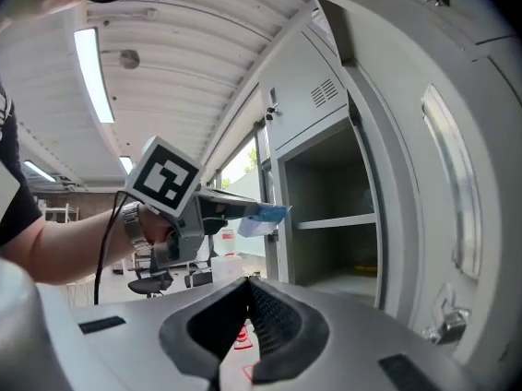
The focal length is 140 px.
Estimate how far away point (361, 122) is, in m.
0.210
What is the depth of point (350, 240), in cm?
54.6
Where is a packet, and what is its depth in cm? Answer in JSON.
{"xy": [265, 216], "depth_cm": 25.8}
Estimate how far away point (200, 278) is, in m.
1.714
